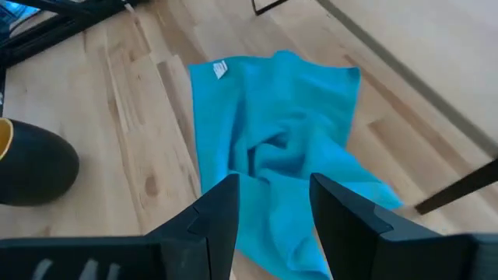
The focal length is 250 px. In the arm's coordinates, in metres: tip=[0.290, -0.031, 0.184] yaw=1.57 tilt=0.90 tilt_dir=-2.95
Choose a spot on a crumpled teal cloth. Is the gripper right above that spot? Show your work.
Crumpled teal cloth: at (273, 155)
Where the gripper would land: (305, 242)
Gap right in the picture ≈ -0.028 m
Gap up in the picture ≈ 0.096 m
Picture right, in the arm's axes = (cos(yaw), sin(yaw)) = (cos(1.57), sin(1.57)) = (0.001, 1.000)
Picture up, in the arm's axes = (-sin(yaw), cos(yaw)) = (-1.000, 0.001)
Move = gap right × picture right + gap up × picture up = -0.028 × (0.001, 1.000) + 0.096 × (-1.000, 0.001) = (-0.096, -0.028) m
Goal = tip + move = (0.290, -0.031) + (-0.096, -0.028) = (0.194, -0.059) m
Distance to move = √((-0.096)² + (-0.028)²) = 0.100 m
Lined up (within 0.02 m)? 0.100 ≥ 0.02, so no
